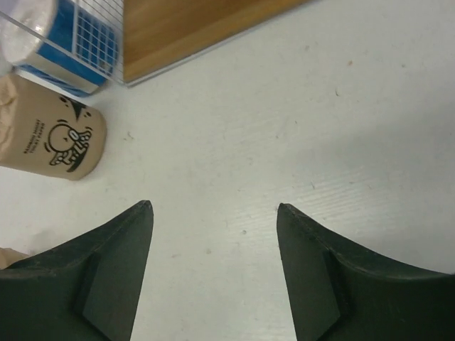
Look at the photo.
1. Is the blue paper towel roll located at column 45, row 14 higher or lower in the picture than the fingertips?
Higher
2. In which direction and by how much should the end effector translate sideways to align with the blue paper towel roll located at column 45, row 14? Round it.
8 inches to the left
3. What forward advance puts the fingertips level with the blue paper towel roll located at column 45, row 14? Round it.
Approximately 11 inches
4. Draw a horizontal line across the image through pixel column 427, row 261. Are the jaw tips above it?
Yes
